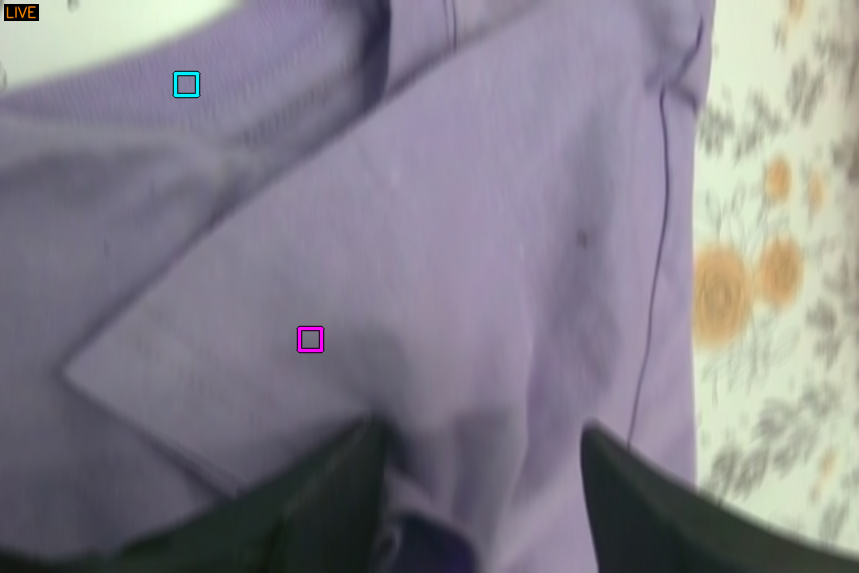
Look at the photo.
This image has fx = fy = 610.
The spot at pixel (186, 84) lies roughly 4.0 inches from the fingertips.
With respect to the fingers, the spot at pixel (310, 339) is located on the left.
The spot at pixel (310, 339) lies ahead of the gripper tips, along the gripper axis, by 0.3 inches.
